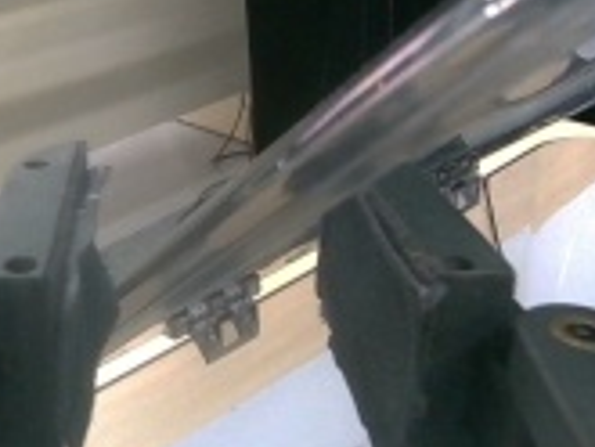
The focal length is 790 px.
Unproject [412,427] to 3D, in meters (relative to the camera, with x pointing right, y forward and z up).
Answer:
(0.011, 0.083, -0.020)

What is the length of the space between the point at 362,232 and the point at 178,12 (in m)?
1.619

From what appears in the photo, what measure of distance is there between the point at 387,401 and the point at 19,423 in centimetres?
3.8

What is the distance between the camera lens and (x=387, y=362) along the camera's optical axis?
0.086 meters

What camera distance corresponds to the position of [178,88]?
5.590 ft

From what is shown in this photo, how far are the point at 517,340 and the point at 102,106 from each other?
1.568 m

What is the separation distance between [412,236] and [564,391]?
2.2 centimetres

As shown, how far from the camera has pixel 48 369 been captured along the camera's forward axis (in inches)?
2.98

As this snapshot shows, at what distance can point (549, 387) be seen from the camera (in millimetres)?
70

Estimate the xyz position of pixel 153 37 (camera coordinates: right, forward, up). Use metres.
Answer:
(-0.300, 1.595, 0.388)

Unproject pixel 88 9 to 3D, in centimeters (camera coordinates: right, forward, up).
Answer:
(-40.4, 145.6, 41.7)

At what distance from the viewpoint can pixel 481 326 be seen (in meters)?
0.079

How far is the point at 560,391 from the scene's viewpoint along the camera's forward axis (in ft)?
0.227

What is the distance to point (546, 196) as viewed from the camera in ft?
1.002

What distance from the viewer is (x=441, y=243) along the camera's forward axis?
83 mm

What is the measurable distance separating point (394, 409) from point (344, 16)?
4.550ft

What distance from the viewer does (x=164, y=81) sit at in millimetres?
1662
